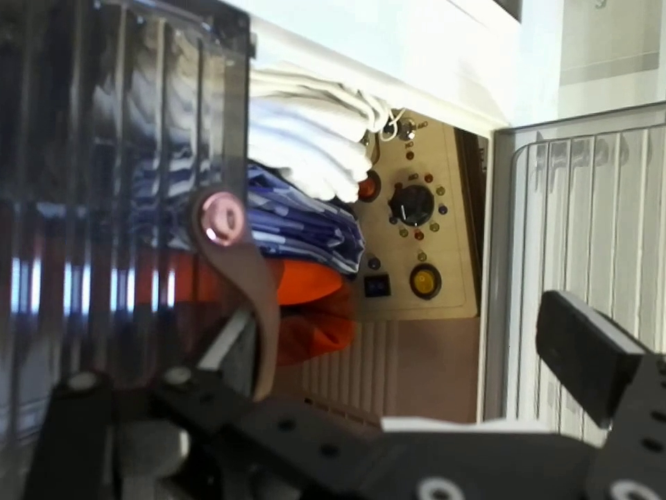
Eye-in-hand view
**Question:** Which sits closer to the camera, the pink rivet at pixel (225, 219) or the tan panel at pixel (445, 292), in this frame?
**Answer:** pink rivet

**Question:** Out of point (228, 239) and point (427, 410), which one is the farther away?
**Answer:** point (427, 410)

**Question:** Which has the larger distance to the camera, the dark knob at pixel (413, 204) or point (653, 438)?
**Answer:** dark knob at pixel (413, 204)

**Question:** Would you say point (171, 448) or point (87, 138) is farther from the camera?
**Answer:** point (87, 138)

